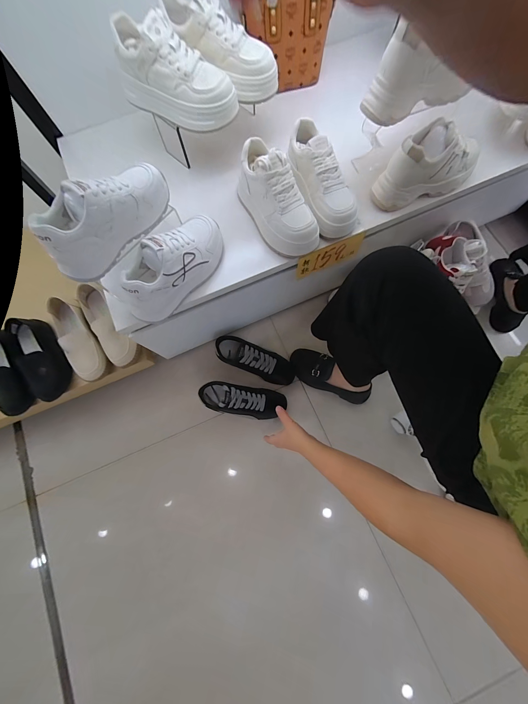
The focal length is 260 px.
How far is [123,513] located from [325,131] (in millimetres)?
1304

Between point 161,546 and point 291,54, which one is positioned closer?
point 291,54

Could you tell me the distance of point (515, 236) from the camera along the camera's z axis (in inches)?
32.32

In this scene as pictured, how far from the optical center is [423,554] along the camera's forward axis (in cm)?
29.5

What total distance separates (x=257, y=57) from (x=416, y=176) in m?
0.370

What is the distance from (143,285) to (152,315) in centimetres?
7.1

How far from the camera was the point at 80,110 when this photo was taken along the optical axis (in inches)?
24.64

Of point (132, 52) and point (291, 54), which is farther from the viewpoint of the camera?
point (291, 54)

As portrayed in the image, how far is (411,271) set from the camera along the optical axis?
35.6 centimetres

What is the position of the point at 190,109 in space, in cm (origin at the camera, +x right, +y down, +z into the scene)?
(-13.8, -45.2, 47.6)

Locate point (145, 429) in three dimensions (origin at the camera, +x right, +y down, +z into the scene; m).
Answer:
(-0.346, 0.227, 0.744)

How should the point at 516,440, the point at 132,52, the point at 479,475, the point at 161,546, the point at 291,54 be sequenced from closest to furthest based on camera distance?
1. the point at 516,440
2. the point at 479,475
3. the point at 132,52
4. the point at 291,54
5. the point at 161,546

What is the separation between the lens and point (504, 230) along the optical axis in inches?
32.65

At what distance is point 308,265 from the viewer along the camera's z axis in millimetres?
573

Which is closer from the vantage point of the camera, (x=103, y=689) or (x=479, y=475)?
(x=479, y=475)

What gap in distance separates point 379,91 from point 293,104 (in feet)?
1.162

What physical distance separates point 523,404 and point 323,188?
45.6 centimetres

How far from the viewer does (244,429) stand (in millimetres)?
941

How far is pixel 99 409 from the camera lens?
762 mm

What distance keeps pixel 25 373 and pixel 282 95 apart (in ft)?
3.102

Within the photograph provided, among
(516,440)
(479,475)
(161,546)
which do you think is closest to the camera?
(516,440)

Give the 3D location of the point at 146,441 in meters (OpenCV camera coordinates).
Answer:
(-0.337, 0.256, 0.730)

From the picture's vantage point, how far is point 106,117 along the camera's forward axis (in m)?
0.648
